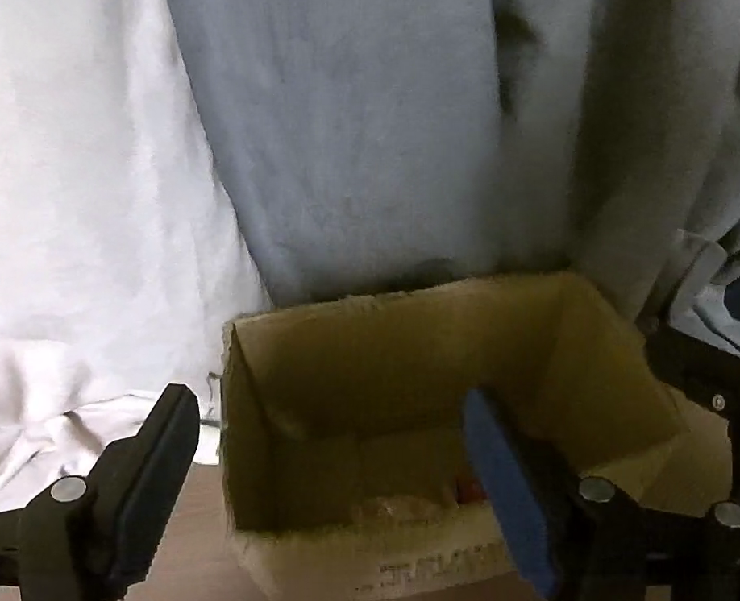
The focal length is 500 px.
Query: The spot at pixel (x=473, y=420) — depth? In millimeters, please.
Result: 108 millimeters
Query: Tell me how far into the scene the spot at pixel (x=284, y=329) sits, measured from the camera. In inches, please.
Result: 11.9 inches
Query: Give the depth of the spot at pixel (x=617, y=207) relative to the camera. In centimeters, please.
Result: 27.7 centimeters
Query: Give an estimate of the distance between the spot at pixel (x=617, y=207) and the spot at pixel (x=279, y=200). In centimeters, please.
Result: 21.2 centimeters
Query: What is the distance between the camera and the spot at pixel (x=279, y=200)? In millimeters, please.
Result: 299 millimeters
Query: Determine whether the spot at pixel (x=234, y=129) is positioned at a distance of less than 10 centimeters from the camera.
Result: Nope
